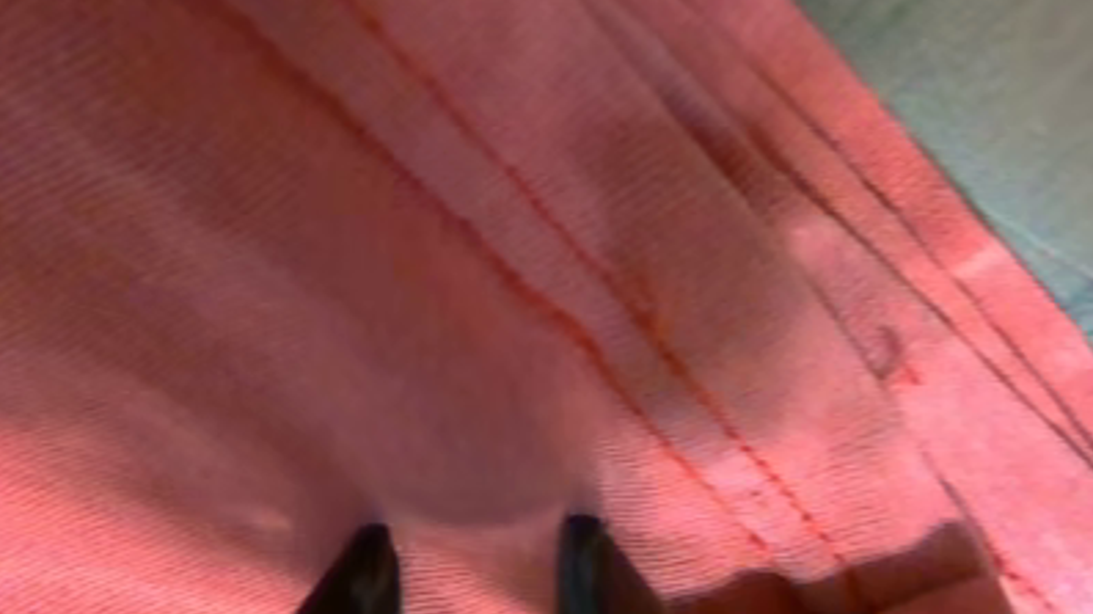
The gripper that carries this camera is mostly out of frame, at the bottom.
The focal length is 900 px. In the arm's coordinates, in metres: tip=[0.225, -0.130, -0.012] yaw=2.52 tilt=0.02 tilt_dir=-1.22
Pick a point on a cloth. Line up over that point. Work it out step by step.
Cloth: pixel (257, 177)
Where the gripper would land: (471, 593)
Error right in the picture ≈ -0.018 m
Error up in the picture ≈ 0.046 m
Picture right, in the arm's axes = (cos(yaw), sin(yaw)) = (cos(2.52), sin(2.52)) = (-0.813, 0.582)
Picture up, in the arm's axes = (-sin(yaw), cos(yaw)) = (-0.582, -0.813)
Move = error right × picture right + error up × picture up = -0.018 × (-0.813, 0.582) + 0.046 × (-0.582, -0.813) = (-0.012, -0.048) m
New position = tip + move = (0.225, -0.130) + (-0.012, -0.048) = (0.213, -0.178) m
Distance to move = √((-0.012)² + (-0.048)²) = 0.049 m
Lined up to begin with (within 0.02 m)? 0.049 ≥ 0.02, so no
